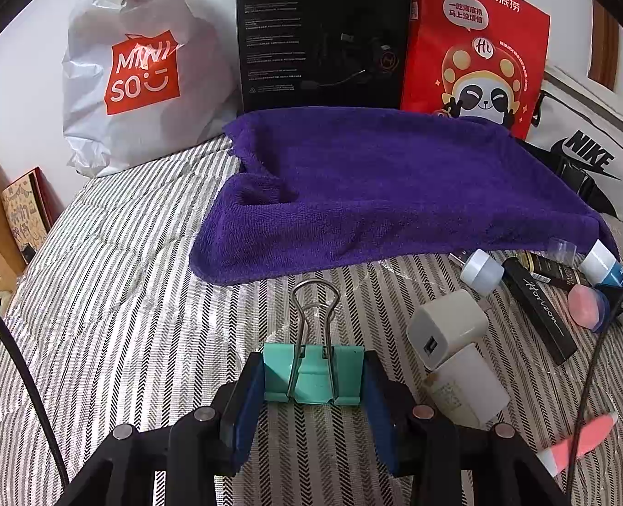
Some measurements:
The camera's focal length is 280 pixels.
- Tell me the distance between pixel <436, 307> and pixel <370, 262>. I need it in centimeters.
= 6.1
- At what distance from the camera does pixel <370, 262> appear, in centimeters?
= 16.8
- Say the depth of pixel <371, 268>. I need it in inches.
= 6.5
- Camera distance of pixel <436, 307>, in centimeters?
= 11.3
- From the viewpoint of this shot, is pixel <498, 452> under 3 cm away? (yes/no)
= No.
